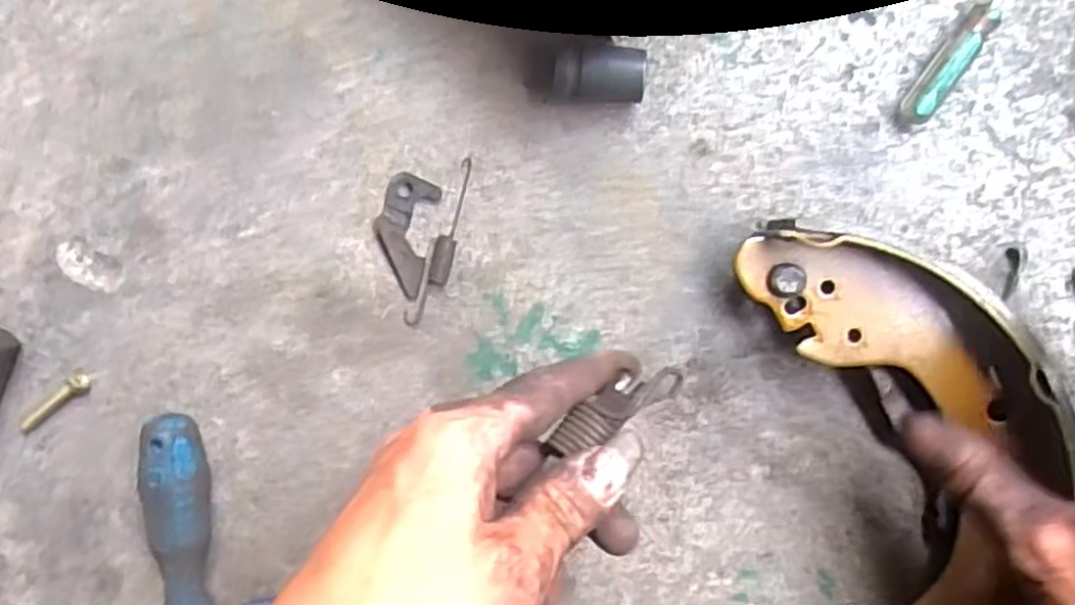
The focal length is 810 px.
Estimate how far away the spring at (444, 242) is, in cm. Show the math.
Opposite edges: (472, 158), (409, 327)
Physical span ≈ 7.9 cm
Span in pixels = √((472 - 409)² + (327 - 158)²) = 180 px
Depth = focal length · physical span / span in pixels = 810 · 7.9 / 180 = 35.5 cm
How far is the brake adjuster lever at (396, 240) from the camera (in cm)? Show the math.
Opposite edges: (433, 184), (405, 297)
Physical span ≈ 5.1 cm
Span in pixels = √((433 - 405)² + (297 - 184)²) = 116 px
Depth = focal length · physical span / span in pixels = 810 · 5.1 / 116 = 35.6 cm
